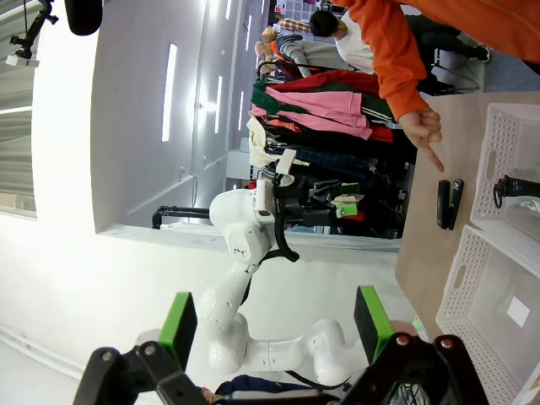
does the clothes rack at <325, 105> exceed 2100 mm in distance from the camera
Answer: no
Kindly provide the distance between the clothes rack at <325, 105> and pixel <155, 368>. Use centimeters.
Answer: ~171.2 cm
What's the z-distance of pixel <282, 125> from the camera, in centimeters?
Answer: ~176.1 cm
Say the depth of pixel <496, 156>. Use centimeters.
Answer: ~42.4 cm
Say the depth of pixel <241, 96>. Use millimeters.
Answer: ~5778 mm
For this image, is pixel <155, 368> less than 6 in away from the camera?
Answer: yes
